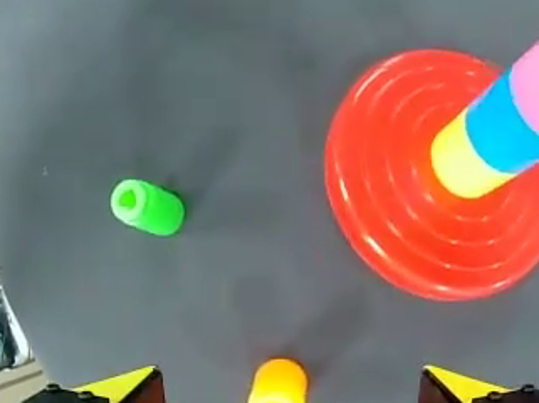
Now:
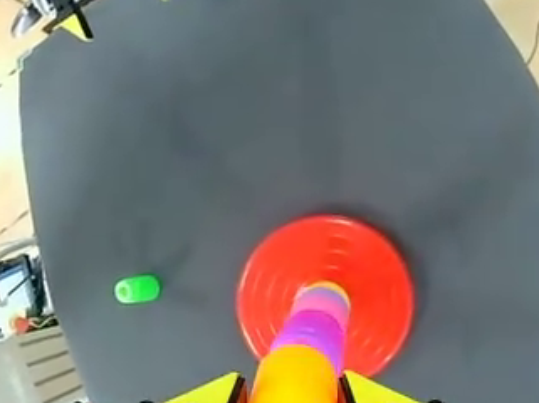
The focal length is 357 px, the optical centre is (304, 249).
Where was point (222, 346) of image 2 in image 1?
[312, 274]
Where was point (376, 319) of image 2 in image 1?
hidden
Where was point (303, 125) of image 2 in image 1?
out of view
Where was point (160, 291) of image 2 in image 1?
[182, 211]
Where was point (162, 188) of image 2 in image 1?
[166, 68]
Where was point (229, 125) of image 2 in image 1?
out of view
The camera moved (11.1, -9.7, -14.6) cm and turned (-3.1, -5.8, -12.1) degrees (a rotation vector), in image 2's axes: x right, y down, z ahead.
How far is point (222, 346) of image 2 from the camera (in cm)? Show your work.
Match in image 1: (312, 274)
Lens distortion: small
Without the rotation = (312, 274) rotated by (3.1, 5.8, 12.1) degrees = (345, 260)
Disparity in x = 345 − 222 = 123 px
Pixels from centre = 345 − 304 = 41 px
Depth = (focal length × move right − pixels from centre × move ahead) / disparity = (357 × 11.1 − 41 × (-14.6)) / 123 = (3962.7 − (-598.6)) / 123 = 4561.3 / 123 = 37.1 cm
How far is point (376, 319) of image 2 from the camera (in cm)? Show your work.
Match in image 1: hidden, so can't triangulate
Depth ≈ 32.3 cm
